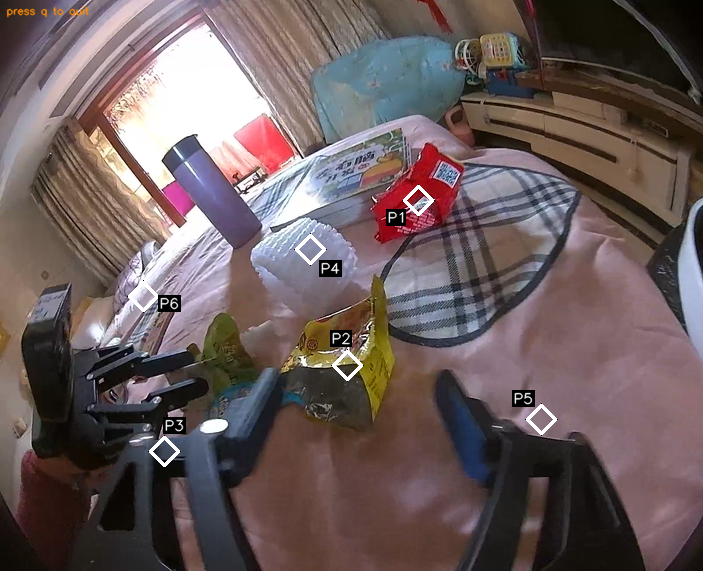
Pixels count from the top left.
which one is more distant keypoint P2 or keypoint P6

keypoint P6

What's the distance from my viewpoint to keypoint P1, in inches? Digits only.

6.6

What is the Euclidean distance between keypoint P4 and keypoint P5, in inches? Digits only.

6.5

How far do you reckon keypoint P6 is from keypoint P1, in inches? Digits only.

63.6

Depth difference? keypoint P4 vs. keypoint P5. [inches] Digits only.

3.4

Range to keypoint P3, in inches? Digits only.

2.3

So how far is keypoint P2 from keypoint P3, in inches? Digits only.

3.1

